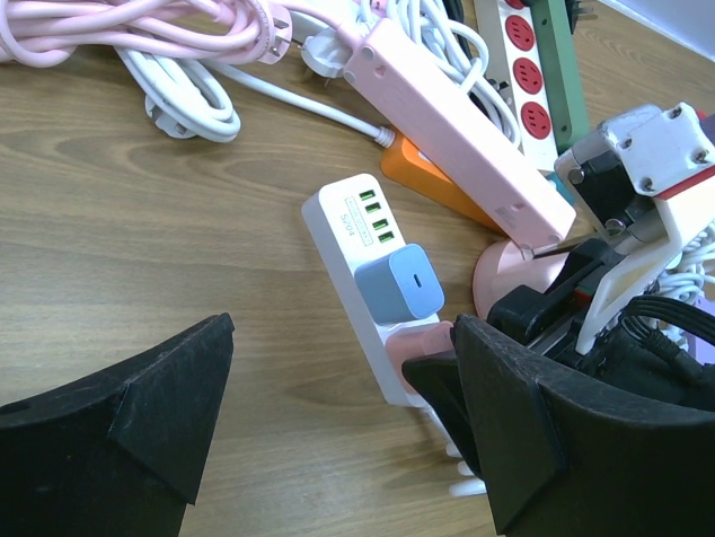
viewer distance to the orange block at (431, 184) (millimeters): 343
nearer to lens (the surface at (651, 484) / the pink power strip at (448, 111)): surface at (651, 484)
measured distance the orange block at (431, 184) to the surface at (236, 394) (millimeters): 207
lens-to-surface at (385, 27) distance (millimeters): 277
